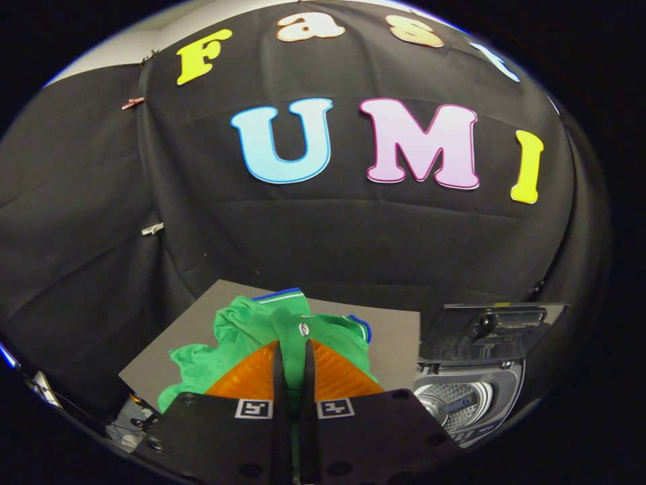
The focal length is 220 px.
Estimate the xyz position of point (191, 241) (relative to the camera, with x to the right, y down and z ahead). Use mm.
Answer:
(-583, -11, 861)

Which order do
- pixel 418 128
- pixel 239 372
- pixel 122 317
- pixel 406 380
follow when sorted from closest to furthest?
pixel 239 372 < pixel 406 380 < pixel 418 128 < pixel 122 317

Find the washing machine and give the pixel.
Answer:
[465, 397]

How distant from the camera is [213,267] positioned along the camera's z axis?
0.950 meters

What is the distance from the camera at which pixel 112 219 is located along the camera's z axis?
558 mm

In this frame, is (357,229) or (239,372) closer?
(239,372)

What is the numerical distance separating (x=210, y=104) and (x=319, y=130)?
0.407 metres

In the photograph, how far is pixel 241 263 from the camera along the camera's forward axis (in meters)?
0.897

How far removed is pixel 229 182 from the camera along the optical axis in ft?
2.318

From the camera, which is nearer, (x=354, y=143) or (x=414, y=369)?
(x=414, y=369)

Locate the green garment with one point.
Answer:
[254,330]

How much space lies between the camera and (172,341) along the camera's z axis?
0.854ft

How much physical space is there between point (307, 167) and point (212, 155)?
13.76 inches

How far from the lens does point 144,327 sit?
2.267 ft

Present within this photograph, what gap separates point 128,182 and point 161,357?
824mm

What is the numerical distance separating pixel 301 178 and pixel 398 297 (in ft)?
2.092

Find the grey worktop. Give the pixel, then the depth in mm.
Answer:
(391, 337), 270 mm

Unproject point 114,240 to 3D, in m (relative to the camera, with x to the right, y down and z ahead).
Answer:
(-0.813, -0.021, 0.575)

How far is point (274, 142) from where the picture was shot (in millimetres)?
613

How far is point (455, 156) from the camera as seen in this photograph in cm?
53.7
